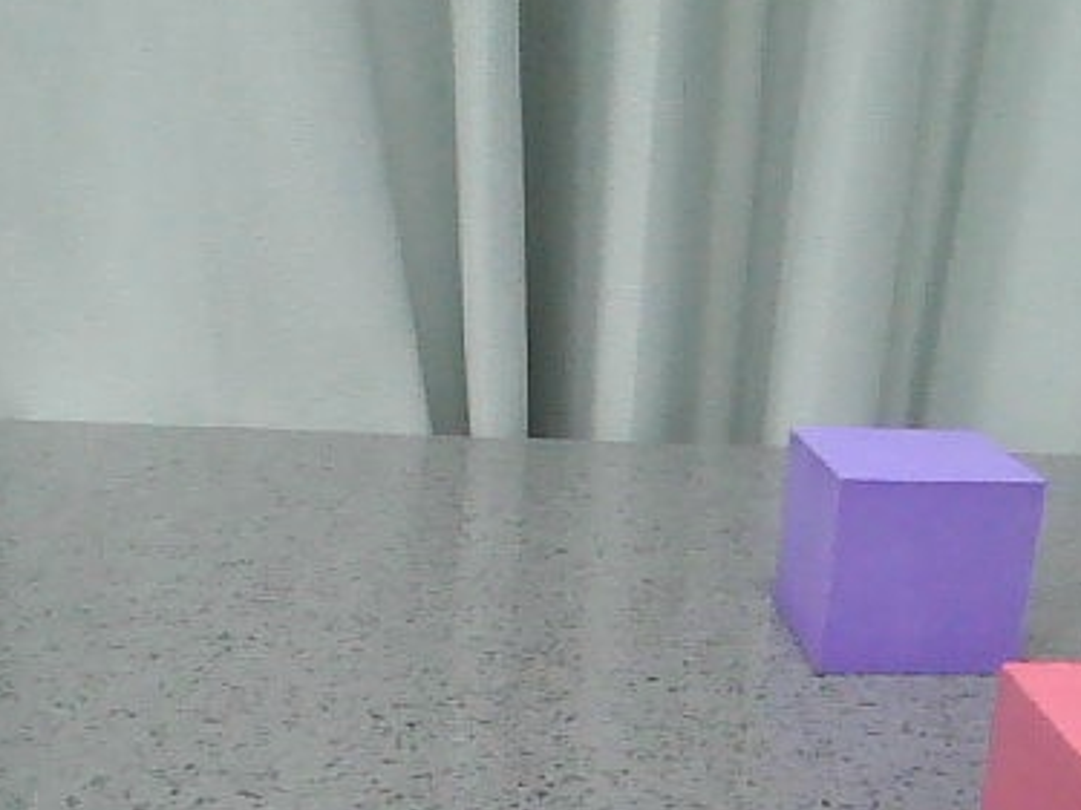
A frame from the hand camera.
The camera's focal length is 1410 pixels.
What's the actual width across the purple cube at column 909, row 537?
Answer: about 7.7 centimetres
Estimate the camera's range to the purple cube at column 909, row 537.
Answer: about 40.0 centimetres
